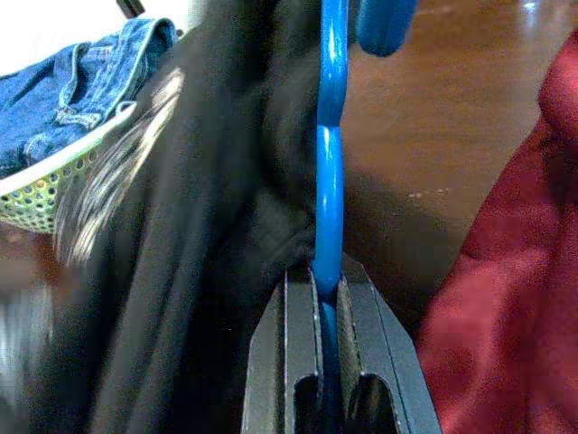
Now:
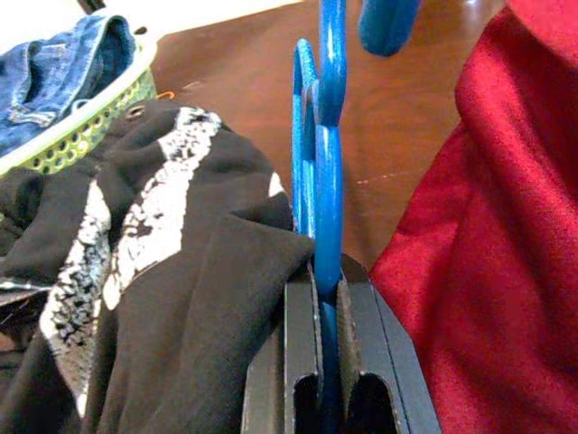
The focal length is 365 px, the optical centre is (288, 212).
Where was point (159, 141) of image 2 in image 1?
hidden
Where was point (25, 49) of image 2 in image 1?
[73, 51]
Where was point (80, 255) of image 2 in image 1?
hidden
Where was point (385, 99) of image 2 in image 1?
[437, 108]
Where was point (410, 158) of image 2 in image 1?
[468, 171]
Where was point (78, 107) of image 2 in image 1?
[122, 109]
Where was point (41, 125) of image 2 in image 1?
[87, 126]
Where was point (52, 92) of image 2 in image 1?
[98, 94]
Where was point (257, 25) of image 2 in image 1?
hidden
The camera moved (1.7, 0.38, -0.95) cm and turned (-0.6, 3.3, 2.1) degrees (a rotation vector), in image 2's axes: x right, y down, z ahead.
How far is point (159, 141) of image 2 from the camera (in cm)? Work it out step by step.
Match in image 1: hidden, so can't triangulate
Depth ≈ 16.1 cm
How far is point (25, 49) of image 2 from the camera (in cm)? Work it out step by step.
Match in image 1: (73, 51)
Lens distortion: small
Without the rotation = (73, 51) rotated by (0.6, -3.3, -2.1) degrees = (36, 49)
Parallax in x = 36 - 25 = 11 px
Pixels from centre = 36 - 288 = -252 px
Depth = (focal length · move right - pixels from centre · move ahead) / parallax = (365 · 1.7 - (-252) · (-0.95)) / 11 = (620.5 - 239.4) / 11 = 381.1 / 11 = 34.6 cm
